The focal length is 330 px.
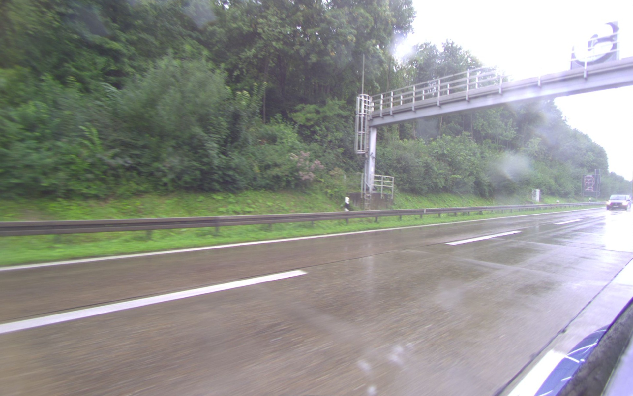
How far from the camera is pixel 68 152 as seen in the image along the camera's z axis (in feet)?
37.5

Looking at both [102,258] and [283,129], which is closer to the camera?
[102,258]

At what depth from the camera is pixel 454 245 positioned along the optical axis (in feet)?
31.9

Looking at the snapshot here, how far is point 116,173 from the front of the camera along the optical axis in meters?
13.0

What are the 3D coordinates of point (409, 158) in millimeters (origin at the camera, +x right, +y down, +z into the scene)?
(7672, -2726, 25735)

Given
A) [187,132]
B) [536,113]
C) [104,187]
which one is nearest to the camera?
[104,187]

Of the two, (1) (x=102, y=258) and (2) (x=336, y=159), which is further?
(2) (x=336, y=159)

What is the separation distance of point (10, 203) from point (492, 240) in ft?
50.7

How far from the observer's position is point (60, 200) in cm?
1146

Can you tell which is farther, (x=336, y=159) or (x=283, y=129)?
(x=336, y=159)

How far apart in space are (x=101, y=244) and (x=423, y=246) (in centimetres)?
852

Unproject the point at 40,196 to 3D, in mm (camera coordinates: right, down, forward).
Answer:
(-9391, 66, 11288)

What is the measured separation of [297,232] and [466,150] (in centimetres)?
3093

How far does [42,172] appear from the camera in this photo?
1103cm

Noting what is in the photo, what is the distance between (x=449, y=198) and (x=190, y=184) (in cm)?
2174

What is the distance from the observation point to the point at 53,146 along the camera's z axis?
11563 millimetres

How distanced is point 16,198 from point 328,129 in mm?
16775

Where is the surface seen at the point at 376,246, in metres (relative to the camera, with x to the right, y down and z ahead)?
(1.78, 1.40, 9.04)

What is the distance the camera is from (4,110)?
1144cm

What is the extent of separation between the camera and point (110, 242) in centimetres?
863

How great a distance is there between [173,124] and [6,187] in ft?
21.2

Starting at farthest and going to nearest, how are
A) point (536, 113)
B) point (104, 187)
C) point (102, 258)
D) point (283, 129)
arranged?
point (536, 113)
point (283, 129)
point (104, 187)
point (102, 258)

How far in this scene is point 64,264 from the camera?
22.8ft
